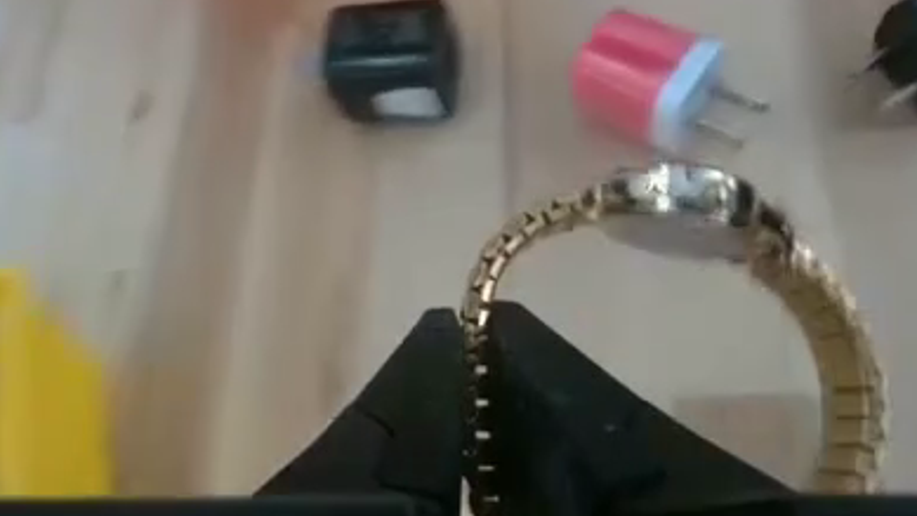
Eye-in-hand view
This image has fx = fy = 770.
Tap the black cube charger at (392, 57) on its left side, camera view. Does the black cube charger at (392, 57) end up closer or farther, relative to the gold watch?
closer

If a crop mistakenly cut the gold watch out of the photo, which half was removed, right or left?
right

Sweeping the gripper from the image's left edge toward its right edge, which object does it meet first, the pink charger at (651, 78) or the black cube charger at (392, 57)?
the black cube charger

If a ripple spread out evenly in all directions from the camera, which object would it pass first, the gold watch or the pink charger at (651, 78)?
the gold watch

